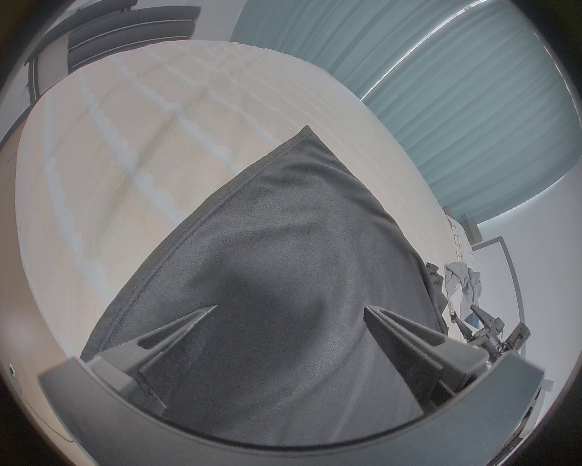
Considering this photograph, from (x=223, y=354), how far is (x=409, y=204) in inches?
21.94

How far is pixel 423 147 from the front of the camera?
977mm

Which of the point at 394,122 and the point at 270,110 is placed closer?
the point at 270,110

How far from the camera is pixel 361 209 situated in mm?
224

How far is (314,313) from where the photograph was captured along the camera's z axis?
0.133 metres

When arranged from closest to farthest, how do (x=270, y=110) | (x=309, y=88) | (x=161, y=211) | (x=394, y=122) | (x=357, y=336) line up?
1. (x=161, y=211)
2. (x=357, y=336)
3. (x=270, y=110)
4. (x=309, y=88)
5. (x=394, y=122)

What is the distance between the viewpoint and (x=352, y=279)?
17.0 cm

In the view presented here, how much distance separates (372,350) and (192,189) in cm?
26.0

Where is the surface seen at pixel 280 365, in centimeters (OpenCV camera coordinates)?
(-0.8, 10.4, 10.2)

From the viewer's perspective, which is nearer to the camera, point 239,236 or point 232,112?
point 239,236

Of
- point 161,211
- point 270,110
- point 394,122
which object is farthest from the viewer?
point 394,122

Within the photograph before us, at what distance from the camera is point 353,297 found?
16.2 centimetres

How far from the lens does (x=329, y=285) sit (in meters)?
0.151

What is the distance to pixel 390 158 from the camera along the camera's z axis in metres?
0.491

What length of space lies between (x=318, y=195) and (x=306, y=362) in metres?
0.175

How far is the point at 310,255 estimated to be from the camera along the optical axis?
0.152 metres

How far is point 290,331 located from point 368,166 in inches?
14.29

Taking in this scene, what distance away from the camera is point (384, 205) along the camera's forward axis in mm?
291

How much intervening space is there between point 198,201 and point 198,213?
0.012 meters

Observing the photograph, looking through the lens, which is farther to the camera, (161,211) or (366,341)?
(366,341)

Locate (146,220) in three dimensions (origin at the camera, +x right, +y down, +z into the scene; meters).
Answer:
(-0.110, -0.010, 0.094)

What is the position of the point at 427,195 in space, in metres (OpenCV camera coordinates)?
(0.802, -0.222, 0.725)

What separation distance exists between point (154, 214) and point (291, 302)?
13.3 centimetres
